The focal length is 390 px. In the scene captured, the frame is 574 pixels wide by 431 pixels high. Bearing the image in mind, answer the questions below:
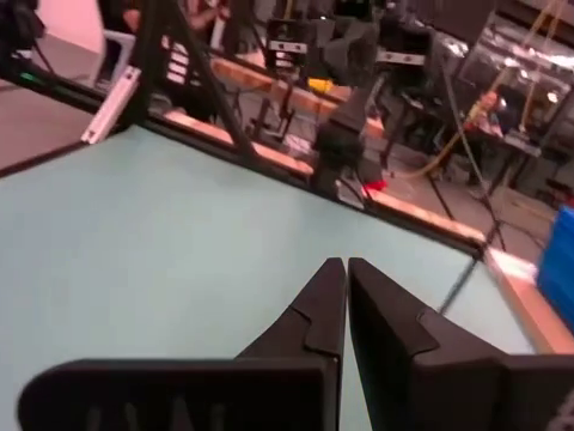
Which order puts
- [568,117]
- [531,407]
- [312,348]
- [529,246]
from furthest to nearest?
[568,117], [529,246], [312,348], [531,407]

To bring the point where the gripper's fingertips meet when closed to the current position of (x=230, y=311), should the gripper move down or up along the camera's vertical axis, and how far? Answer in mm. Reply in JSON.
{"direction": "down", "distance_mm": 78}

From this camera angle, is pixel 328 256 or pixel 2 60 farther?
pixel 2 60

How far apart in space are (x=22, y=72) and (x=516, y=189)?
4809 mm

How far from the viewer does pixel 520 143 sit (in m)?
4.236

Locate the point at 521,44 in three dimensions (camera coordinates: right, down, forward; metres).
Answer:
(2.535, -1.840, 3.996)

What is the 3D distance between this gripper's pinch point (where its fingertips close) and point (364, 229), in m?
0.582

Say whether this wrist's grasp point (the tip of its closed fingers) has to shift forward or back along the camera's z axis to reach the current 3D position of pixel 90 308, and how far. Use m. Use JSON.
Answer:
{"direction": "forward", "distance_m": 0.237}

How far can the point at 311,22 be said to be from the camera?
37.1 centimetres

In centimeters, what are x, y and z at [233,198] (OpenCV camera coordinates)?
(-8.1, -2.7, 61.6)

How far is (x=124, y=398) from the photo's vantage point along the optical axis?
1.42 inches

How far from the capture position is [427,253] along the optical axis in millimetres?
682

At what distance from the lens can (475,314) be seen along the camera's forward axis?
55.4 cm

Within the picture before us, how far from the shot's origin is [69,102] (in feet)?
2.605

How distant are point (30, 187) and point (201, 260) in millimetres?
210

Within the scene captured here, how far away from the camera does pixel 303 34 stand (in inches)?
15.25

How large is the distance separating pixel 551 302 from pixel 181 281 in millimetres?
349

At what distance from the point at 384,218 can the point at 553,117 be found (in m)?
4.488

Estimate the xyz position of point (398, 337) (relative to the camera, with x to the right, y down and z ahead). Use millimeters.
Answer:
(19, 21, 65)

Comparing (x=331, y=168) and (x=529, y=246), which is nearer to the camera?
(x=331, y=168)

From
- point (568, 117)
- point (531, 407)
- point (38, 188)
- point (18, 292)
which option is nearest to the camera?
point (531, 407)

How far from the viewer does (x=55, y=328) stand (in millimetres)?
317

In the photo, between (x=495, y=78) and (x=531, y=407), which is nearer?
(x=531, y=407)

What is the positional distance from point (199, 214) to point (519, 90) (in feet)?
15.438

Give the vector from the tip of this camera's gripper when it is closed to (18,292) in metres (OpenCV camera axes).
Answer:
(-0.238, 0.045, 0.226)

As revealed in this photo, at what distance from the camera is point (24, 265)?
0.361 meters

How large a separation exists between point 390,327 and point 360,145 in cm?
62.7
